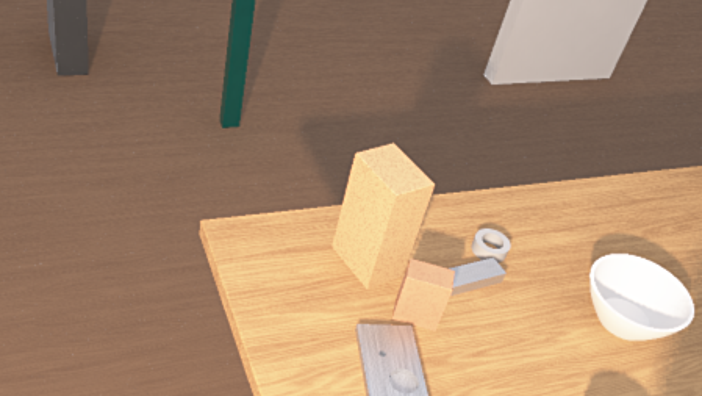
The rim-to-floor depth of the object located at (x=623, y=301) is 0.054m.
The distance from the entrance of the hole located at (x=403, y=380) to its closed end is 0.010m.
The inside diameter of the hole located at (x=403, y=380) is 0.036m.
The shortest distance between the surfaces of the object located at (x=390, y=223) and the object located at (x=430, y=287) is 0.031m.
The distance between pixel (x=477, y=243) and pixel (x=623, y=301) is 0.216m.
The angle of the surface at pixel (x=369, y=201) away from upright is 0°.
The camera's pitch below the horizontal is 39°.
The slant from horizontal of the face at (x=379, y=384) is 0°.
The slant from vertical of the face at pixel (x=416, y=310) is 0°.
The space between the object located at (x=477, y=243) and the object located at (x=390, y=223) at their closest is 0.128m.
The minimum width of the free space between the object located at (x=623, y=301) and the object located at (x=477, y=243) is 0.115m.
